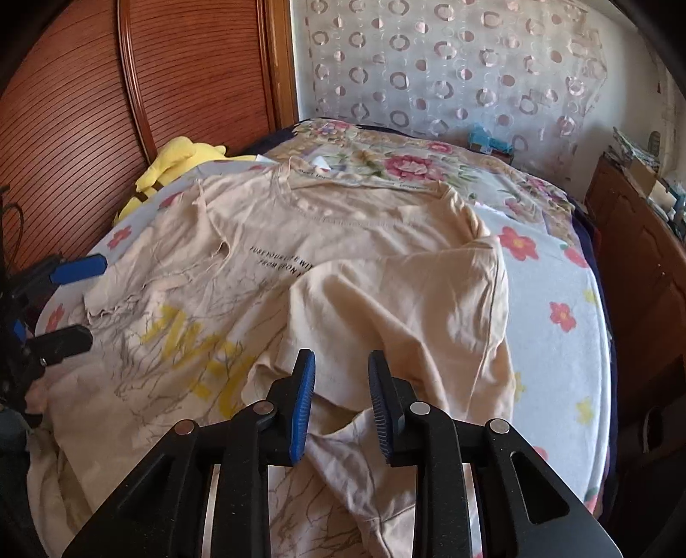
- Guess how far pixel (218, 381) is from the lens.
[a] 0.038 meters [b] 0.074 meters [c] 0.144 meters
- c
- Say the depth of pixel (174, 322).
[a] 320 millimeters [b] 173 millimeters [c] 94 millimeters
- b
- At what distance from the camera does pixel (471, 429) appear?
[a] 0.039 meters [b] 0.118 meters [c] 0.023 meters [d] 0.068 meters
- d
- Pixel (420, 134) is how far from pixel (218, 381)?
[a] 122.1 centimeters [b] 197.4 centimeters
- b
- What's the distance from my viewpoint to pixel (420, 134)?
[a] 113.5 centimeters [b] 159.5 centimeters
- b
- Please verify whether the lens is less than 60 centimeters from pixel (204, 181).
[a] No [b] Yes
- b
